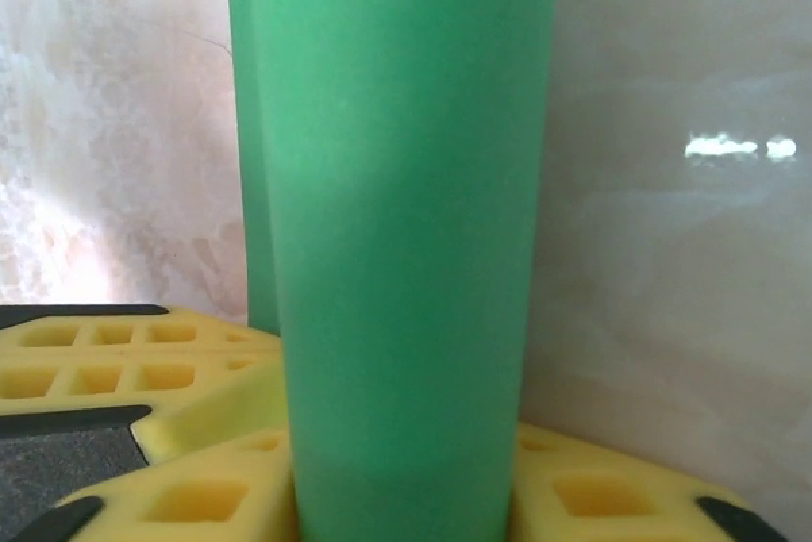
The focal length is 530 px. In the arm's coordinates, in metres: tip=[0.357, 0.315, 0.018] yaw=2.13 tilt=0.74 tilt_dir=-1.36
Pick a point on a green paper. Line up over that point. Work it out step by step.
Green paper: pixel (403, 22)
Going straight down, the gripper lands at: (433, 420)
Error right in the image ≈ 0.024 m, ignoring height (the point only appears left of the landing spot because of the viewpoint)
Error up in the image ≈ 0.063 m
Image right, in the arm's axes = (cos(yaw), sin(yaw)) = (cos(2.13), sin(2.13)) = (-0.531, 0.848)
Image up, in the arm's axes = (-sin(yaw), cos(yaw)) = (-0.848, -0.531)
Move = error right × image right + error up × image up = 0.024 × (-0.531, 0.848) + 0.063 × (-0.848, -0.531) = (-0.066, -0.013) m
Goal = tip + move = (0.357, 0.315) + (-0.066, -0.013) = (0.291, 0.302) m
Length of the move = √((-0.066)² + (-0.013)²) = 0.067 m
Lined up before moving (within 0.02 m)? 0.067 ≥ 0.02, so no
